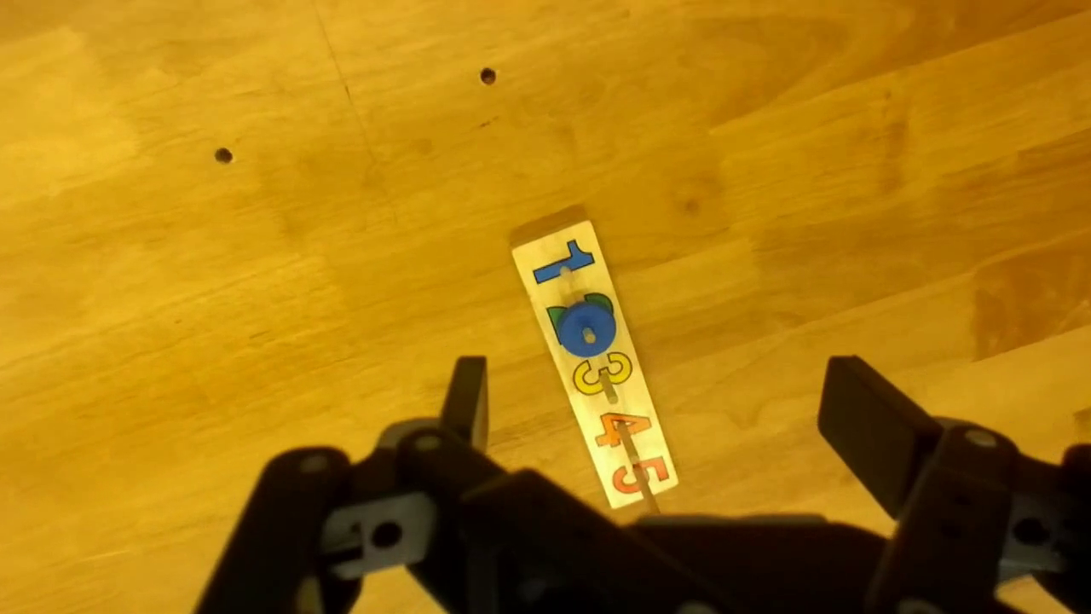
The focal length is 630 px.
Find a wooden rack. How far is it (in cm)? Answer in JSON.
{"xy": [595, 360], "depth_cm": 42.8}
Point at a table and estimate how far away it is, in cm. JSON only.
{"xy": [206, 308], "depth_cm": 39.3}
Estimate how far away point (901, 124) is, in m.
0.403
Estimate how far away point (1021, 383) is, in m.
0.482
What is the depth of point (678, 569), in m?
0.075
